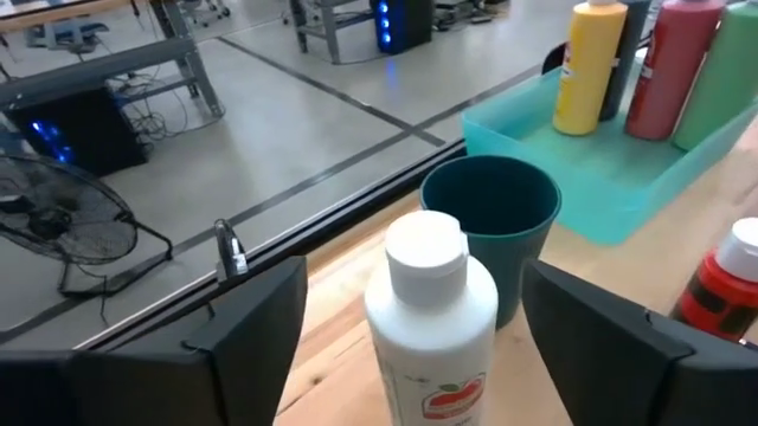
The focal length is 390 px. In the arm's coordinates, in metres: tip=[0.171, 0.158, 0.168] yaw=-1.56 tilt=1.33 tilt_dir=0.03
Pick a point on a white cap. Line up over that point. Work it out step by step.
White cap: at (428, 255)
Spot straight below the gripper: (420, 352)
Error right in the picture ≈ 0.004 m
Error up in the picture ≈ 0.011 m
Picture right, in the arm's axes = (cos(yaw), sin(yaw)) = (cos(-1.56), sin(-1.56)) = (0.011, -1.000)
Picture up, in the arm's axes = (-sin(yaw), cos(yaw)) = (1.000, 0.011)
Move = error right * picture right + error up * picture up = 0.004 * (0.011, -1.000) + 0.011 * (1.000, 0.011) = (0.011, -0.004) m
Goal = tip + move = (0.171, 0.158) + (0.011, -0.004) = (0.182, 0.154) m
Distance to move = sqrt(0.011^2 + (-0.004)^2) = 0.012 m
Lined up before moving (within 0.02 m)? 0.012 < 0.02, so yes
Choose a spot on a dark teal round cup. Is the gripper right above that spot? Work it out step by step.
Dark teal round cup: at (492, 225)
Spot straight below the gripper: (420, 352)
Error right in the picture ≈ 0.062 m
Error up in the picture ≈ 0.146 m
Picture right, in the arm's axes = (cos(yaw), sin(yaw)) = (cos(-1.56), sin(-1.56)) = (0.011, -1.000)
Picture up, in the arm's axes = (-sin(yaw), cos(yaw)) = (1.000, 0.011)
Move = error right * picture right + error up * picture up = 0.062 * (0.011, -1.000) + 0.146 * (1.000, 0.011) = (0.147, -0.060) m
Goal = tip + move = (0.171, 0.158) + (0.147, -0.060) = (0.318, 0.098) m
Distance to move = sqrt(0.147^2 + (-0.060)^2) = 0.159 m
Lined up (within 0.02 m)? 0.159 >= 0.02, so no
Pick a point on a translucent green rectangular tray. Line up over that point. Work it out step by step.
Translucent green rectangular tray: at (616, 188)
Spot straight below the gripper: (420, 352)
Error right in the picture ≈ 0.156 m
Error up in the picture ≈ 0.162 m
Picture right, in the arm's axes = (cos(yaw), sin(yaw)) = (cos(-1.56), sin(-1.56)) = (0.011, -1.000)
Picture up, in the arm's axes = (-sin(yaw), cos(yaw)) = (1.000, 0.011)
Move = error right * picture right + error up * picture up = 0.156 * (0.011, -1.000) + 0.162 * (1.000, 0.011) = (0.164, -0.154) m
Goal = tip + move = (0.171, 0.158) + (0.164, -0.154) = (0.335, 0.004) m
Distance to move = sqrt(0.164^2 + (-0.154)^2) = 0.225 m
Lined up before moving (within 0.02 m)? 0.225 >= 0.02, so no
